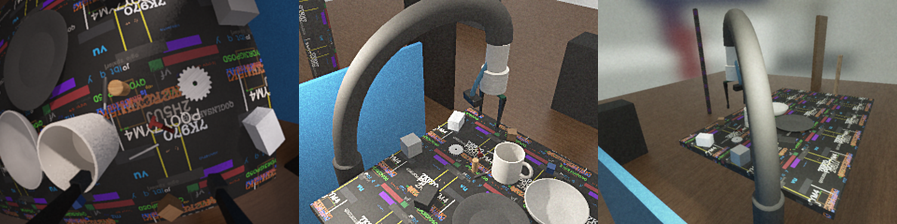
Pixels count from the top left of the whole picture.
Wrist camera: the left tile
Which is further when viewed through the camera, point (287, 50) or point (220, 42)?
point (287, 50)

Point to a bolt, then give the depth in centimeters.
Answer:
(159, 125), 21.1 centimeters

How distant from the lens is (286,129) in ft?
2.786

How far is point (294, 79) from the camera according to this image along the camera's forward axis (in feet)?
1.153

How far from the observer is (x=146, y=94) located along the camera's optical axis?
0.222 meters

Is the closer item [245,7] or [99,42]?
[245,7]

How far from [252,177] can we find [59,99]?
0.390 m

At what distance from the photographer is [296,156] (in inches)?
33.64

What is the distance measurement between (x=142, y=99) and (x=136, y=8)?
0.154 meters

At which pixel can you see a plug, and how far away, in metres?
(105, 92), 0.216 metres

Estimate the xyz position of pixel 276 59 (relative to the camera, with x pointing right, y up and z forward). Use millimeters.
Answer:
(502, 218, 418)

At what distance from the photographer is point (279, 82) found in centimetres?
44.7

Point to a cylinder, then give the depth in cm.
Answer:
(119, 88), 17.6 cm

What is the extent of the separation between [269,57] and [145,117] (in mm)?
606

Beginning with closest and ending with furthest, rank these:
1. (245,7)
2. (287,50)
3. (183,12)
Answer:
(245,7) < (183,12) < (287,50)

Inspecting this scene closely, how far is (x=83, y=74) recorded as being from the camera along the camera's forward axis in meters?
0.226

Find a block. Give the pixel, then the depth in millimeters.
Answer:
(170, 207), 206 millimeters

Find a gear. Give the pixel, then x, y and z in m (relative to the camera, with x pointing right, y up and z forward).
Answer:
(189, 86), at (0.057, 0.037, 0.208)

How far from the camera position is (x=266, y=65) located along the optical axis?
501 mm

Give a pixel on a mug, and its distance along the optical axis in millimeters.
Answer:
(72, 150), 225 millimeters

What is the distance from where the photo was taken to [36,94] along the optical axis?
0.225 metres

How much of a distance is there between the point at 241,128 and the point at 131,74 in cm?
19.8

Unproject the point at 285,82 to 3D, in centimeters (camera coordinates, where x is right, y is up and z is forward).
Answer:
(53.1, 12.2, 40.7)
